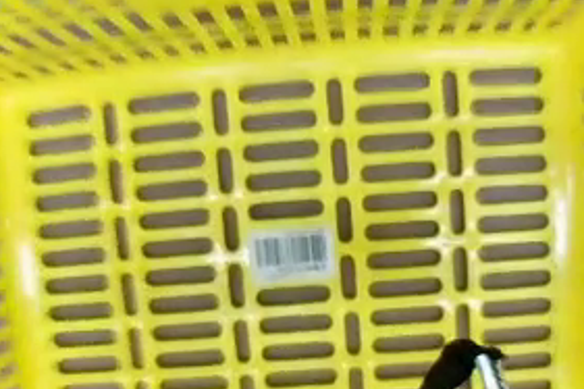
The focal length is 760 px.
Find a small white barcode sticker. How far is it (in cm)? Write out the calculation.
Pixel: (283, 256)
Edges: (250, 259), (330, 251)
Size in pixels = √((330 - 250)² + (259 - 251)²) = 80 px
Actual size ≈ 3.8 cm
Distance from the camera = focal length × actual size / size in pixels = 760 × 3.8 / 80 = 36.1 cm
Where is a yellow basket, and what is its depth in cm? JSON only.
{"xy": [34, 138], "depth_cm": 34.0}
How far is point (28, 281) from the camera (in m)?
0.354
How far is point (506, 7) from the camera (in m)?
0.274
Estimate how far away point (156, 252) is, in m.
0.357
